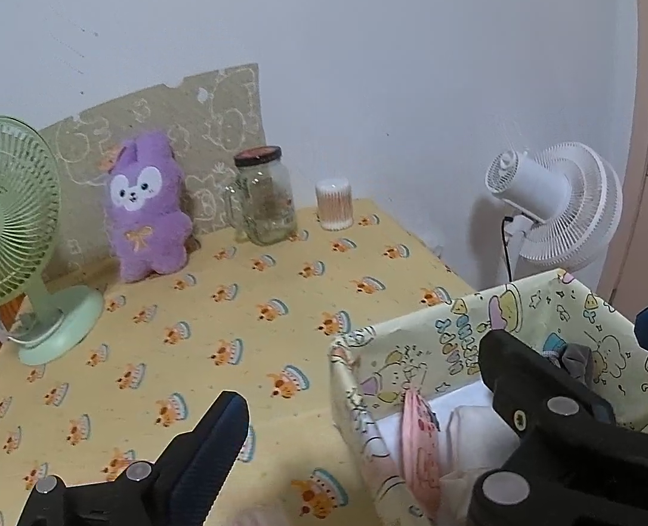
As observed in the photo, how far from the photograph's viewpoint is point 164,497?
0.06 metres

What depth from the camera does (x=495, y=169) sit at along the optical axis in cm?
63.3

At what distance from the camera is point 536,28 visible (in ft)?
2.00

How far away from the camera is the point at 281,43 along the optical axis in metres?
0.54

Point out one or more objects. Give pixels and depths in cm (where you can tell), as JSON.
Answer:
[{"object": "cotton-swab tub", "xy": [335, 203], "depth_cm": 56.7}, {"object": "purple plush", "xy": [144, 212], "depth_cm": 49.8}, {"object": "pink packet", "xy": [419, 451], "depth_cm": 19.8}, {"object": "glass jar", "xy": [261, 194]}, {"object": "yellow tablecloth", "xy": [210, 308], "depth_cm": 43.9}]

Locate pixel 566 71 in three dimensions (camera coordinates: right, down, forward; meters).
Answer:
(0.577, -0.503, 0.680)

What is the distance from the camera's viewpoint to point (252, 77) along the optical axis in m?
0.55

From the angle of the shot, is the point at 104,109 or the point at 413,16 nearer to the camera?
the point at 104,109

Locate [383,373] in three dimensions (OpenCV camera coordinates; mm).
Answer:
(39, 73, 232)

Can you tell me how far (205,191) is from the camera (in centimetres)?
61.7

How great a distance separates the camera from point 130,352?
0.39 metres

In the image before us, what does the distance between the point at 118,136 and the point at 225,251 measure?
28.0 centimetres

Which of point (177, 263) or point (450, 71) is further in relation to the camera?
point (450, 71)

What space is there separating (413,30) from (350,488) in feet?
2.32

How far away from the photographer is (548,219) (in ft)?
2.04

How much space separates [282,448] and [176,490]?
0.21 m

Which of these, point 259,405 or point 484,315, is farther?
point 259,405

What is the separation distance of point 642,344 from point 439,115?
66.0 centimetres
